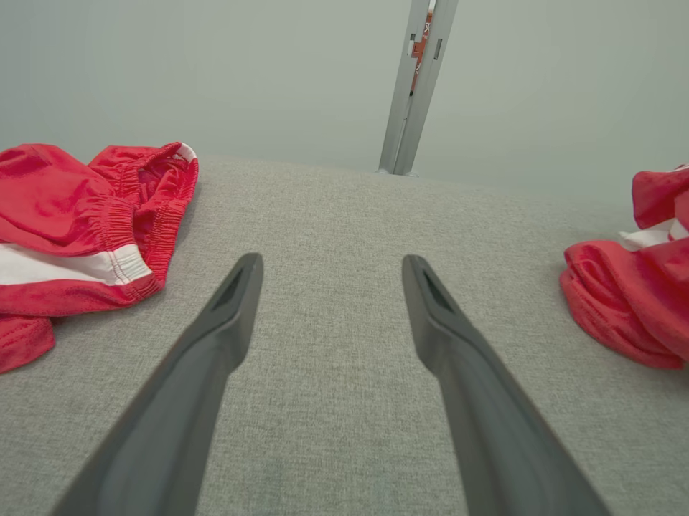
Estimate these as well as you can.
> If you measured straight from the jersey @ 687,287 to the shorts @ 21,236 with a ruler, what would you get? Tell me briefly.
385 mm or so.
> Is the separation between point 156,90 and the camera under 440 mm? True or false?
False.
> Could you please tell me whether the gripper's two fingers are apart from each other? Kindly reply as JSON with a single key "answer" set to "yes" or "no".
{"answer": "yes"}
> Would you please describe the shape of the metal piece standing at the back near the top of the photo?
Long, straight and narrow
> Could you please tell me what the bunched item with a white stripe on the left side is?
It is a red fabric garment with a white stripe and gathered elastic.
> Which is closer: the jersey @ 687,287, point 300,113? Answer in a sentence.
The nearer one is the jersey @ 687,287.
